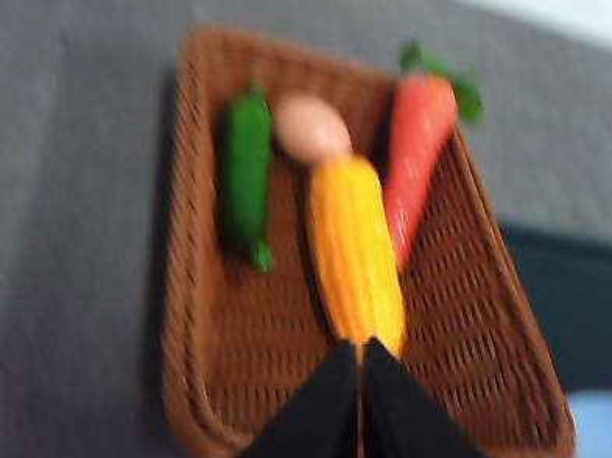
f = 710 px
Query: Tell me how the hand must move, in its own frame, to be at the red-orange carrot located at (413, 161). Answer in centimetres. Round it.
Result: In gripper coordinates, the offset from the fingertips to the red-orange carrot located at (413, 161) is 3 cm to the right, 7 cm down and 32 cm forward.
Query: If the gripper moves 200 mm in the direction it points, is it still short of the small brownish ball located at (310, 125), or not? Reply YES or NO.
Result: YES
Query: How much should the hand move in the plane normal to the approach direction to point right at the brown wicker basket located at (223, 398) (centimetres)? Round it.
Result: Aligning the claw with the brown wicker basket located at (223, 398) in the gripper's frame takes 7 cm to the left and 14 cm down.
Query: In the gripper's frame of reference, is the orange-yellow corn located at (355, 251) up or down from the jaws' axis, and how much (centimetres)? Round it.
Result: The up/down offset of the orange-yellow corn located at (355, 251) from the tool axis, in the gripper's frame, is 9 cm down.
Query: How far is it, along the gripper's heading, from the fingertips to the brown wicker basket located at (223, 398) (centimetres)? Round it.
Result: Around 17 cm forward.
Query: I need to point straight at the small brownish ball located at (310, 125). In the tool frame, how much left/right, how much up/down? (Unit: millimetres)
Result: You'd move 33 mm to the left and 48 mm down.
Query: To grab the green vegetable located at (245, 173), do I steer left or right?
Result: Left for the green vegetable located at (245, 173).
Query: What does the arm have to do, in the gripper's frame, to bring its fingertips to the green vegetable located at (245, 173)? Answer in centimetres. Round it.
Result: The TCP reaches the green vegetable located at (245, 173) after a tool-frame translation of 7 cm to the left, 6 cm down and 28 cm forward.
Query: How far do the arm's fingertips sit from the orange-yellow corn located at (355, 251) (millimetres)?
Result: I estimate 251 mm.
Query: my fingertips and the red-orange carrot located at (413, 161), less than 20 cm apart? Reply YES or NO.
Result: NO
